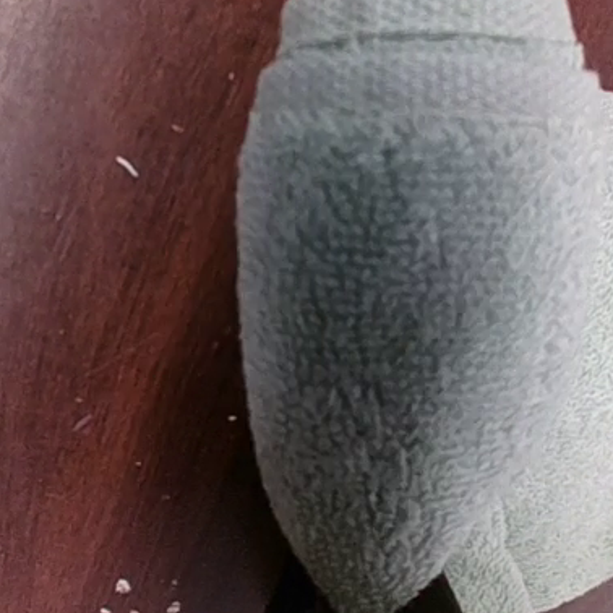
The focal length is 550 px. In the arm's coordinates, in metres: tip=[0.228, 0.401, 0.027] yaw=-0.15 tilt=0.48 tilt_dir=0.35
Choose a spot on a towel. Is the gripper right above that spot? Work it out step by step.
Towel: at (497, 252)
Where the gripper would land: (330, 494)
Offset right in the image: about 0.003 m
Offset up in the image: about 0.059 m
Image right, in the arm's axes = (cos(yaw), sin(yaw)) = (cos(-0.15), sin(-0.15)) = (0.989, -0.149)
Image up, in the arm's axes = (-sin(yaw), cos(yaw)) = (0.149, 0.989)
Move = offset right * image right + offset up * image up = 0.003 * (0.989, -0.149) + 0.059 * (0.149, 0.989) = (0.012, 0.058) m
Target = tip + move = (0.228, 0.401) + (0.012, 0.058) = (0.240, 0.459) m
Distance to move = sqrt(0.012^2 + 0.058^2) = 0.059 m
Lined up (within 0.02 m)? 0.059 >= 0.02, so no
